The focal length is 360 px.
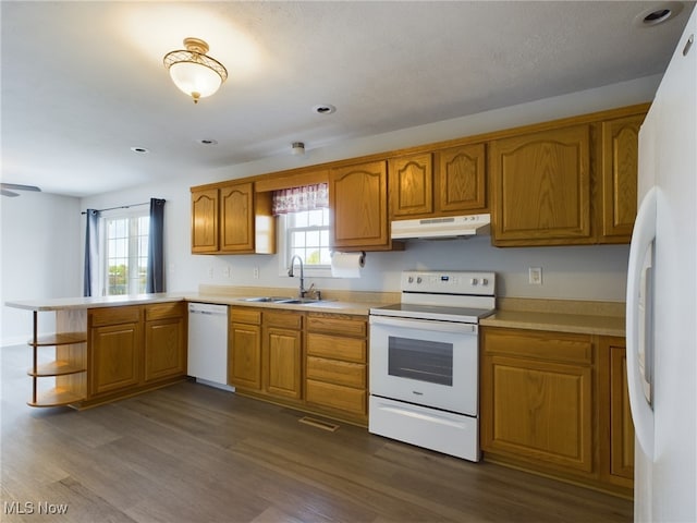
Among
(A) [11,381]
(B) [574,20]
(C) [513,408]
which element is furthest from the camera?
(A) [11,381]

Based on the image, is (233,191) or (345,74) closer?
(345,74)

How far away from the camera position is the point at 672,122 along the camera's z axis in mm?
865

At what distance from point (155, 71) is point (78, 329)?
2.32m

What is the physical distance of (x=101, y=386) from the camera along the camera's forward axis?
3113mm

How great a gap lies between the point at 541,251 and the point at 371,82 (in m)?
1.64

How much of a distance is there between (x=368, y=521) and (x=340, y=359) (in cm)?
116

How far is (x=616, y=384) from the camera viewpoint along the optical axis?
1852 millimetres

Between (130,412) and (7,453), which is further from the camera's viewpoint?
(130,412)

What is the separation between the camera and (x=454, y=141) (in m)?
2.53

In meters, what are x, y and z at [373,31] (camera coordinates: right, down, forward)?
(0.12, -1.16, 1.81)

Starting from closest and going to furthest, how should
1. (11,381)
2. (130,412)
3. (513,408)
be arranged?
(513,408) → (130,412) → (11,381)

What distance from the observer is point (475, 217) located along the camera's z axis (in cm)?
243

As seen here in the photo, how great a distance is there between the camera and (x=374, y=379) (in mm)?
2572

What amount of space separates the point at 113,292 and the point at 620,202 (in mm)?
6591

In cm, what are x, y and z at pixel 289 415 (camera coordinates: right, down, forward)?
(-49, 126, 294)

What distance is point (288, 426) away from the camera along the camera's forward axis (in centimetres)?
273

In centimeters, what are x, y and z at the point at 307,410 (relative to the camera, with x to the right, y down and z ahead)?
(-34, 125, 301)

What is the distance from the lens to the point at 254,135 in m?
3.29

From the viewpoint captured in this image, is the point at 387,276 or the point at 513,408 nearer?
the point at 513,408

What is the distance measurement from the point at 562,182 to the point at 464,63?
931 mm

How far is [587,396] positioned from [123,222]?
6.28m

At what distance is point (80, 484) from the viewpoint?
1982mm
